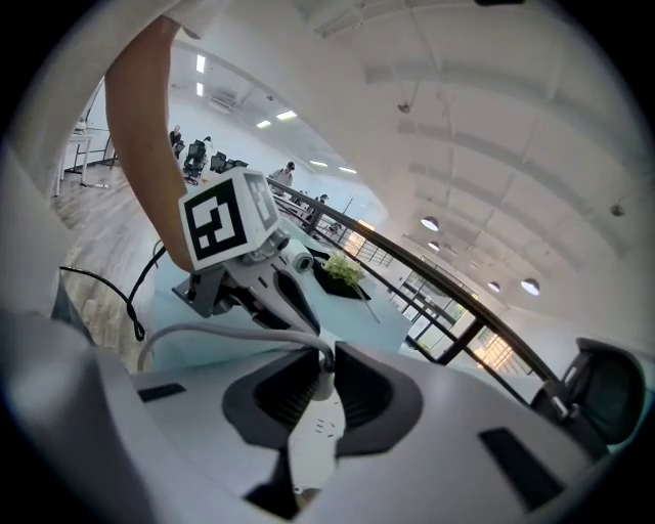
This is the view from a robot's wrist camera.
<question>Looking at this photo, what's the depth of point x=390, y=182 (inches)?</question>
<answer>166 in</answer>
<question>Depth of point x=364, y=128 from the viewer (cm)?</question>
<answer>257 cm</answer>
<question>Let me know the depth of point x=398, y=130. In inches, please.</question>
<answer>113 in</answer>
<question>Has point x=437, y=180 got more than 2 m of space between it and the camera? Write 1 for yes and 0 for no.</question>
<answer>1</answer>
